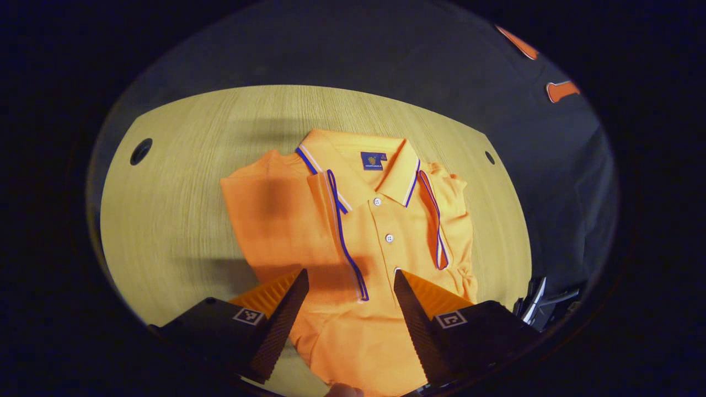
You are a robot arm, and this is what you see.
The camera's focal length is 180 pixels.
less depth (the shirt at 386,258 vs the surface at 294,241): the surface at 294,241
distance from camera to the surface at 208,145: 157 mm
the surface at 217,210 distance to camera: 141 mm
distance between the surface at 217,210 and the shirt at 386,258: 190 mm
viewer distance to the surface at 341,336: 130 mm
